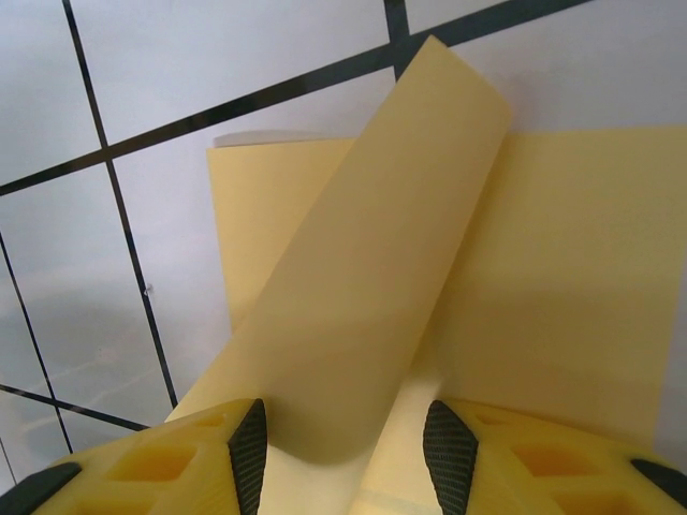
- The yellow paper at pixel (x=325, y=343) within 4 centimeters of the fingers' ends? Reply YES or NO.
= YES
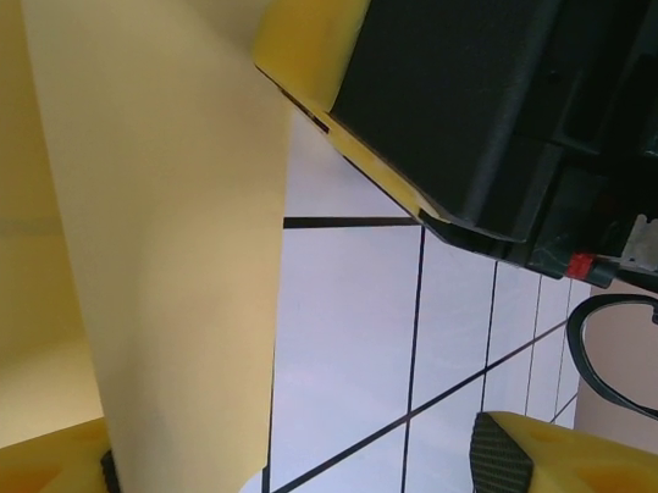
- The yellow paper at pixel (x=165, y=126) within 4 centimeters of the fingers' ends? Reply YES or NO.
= NO
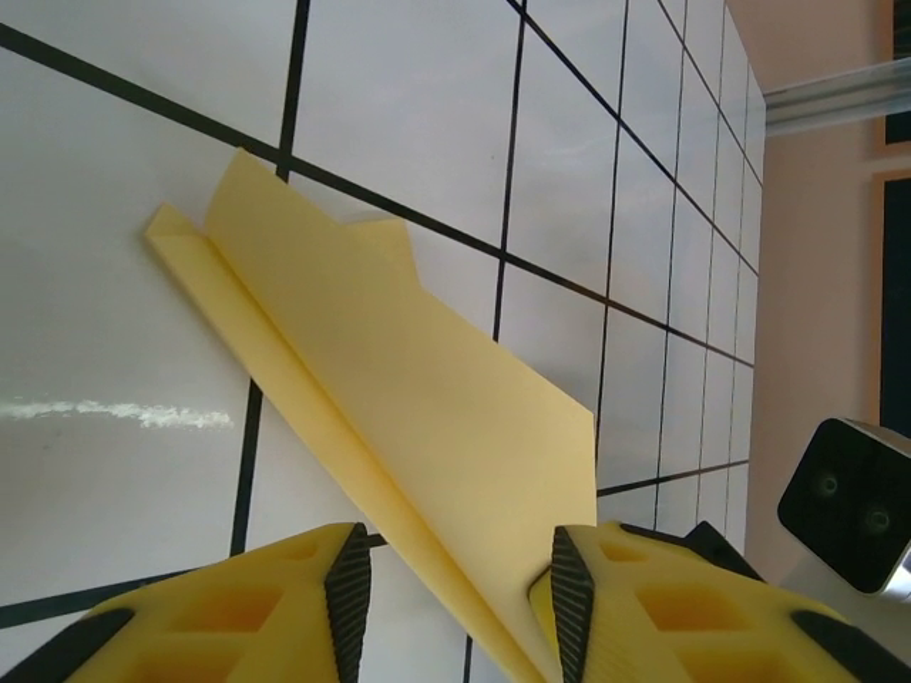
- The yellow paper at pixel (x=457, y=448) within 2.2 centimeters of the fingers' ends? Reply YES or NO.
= NO
